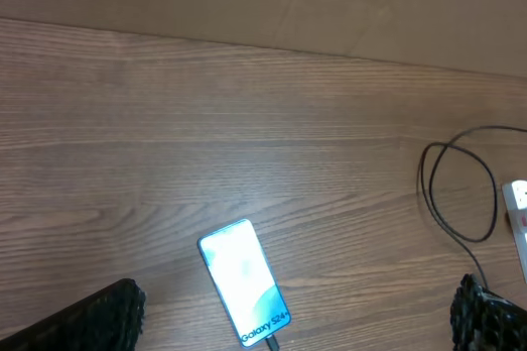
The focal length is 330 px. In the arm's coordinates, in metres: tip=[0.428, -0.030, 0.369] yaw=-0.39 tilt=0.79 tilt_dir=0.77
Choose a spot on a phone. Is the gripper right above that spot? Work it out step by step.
Phone: at (232, 250)
Going straight down, the gripper lands at: (194, 273)
Gap right in the picture ≈ 0.047 m
Gap up in the picture ≈ 0.031 m
Picture right, in the arm's axes = (cos(yaw), sin(yaw)) = (cos(-0.39), sin(-0.39)) = (0.925, -0.380)
Picture up, in the arm's axes = (-sin(yaw), cos(yaw)) = (0.380, 0.925)
Move = gap right · picture right + gap up · picture up = 0.047 · (0.925, -0.380) + 0.031 · (0.380, 0.925) = (0.055, 0.011) m
New position = tip + move = (0.428, -0.030) + (0.055, 0.011) = (0.483, -0.019) m
Distance to move = √(0.055² + 0.011²) = 0.056 m
Lined up (within 0.02 m)? 0.056 ≥ 0.02, so no
